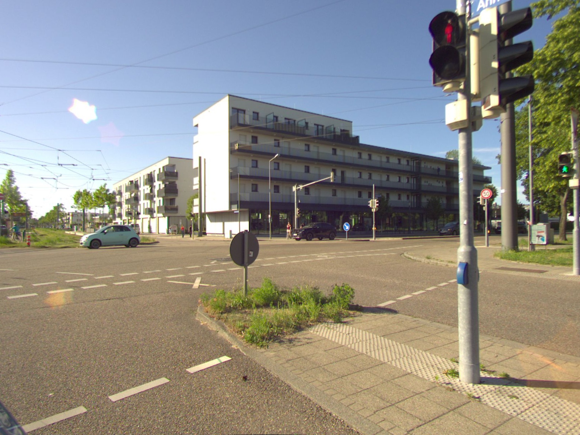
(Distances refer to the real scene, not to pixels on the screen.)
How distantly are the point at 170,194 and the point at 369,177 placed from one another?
3331 centimetres

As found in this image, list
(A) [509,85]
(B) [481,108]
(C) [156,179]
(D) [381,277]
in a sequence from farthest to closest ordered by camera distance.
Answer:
(C) [156,179], (D) [381,277], (B) [481,108], (A) [509,85]

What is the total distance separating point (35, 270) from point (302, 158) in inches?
1481

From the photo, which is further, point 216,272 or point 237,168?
point 237,168

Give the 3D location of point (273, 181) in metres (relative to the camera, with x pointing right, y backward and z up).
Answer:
(-2.04, -43.75, 4.26)

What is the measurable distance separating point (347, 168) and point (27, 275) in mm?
46934

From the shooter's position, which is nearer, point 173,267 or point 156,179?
point 173,267

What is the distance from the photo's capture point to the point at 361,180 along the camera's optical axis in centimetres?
5480

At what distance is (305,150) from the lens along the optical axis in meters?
48.3

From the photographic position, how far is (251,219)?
4153 cm

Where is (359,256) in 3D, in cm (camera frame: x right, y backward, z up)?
(288, -1515, -157)

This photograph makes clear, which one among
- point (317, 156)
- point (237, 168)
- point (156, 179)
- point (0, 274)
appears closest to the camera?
point (0, 274)

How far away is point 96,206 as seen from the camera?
61.7 metres

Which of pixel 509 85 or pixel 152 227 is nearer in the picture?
pixel 509 85

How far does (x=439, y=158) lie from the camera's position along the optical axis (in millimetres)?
64059

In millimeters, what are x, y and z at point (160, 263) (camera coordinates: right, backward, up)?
(-4430, -12154, -1532)

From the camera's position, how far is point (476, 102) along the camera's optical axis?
3021mm

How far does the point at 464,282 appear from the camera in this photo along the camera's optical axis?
26.9 ft

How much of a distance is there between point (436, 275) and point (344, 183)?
41181 millimetres

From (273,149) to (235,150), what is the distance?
609 cm

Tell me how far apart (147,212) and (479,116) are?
242ft

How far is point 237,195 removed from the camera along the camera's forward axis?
42.1m

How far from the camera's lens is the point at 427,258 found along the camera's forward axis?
13.4 m
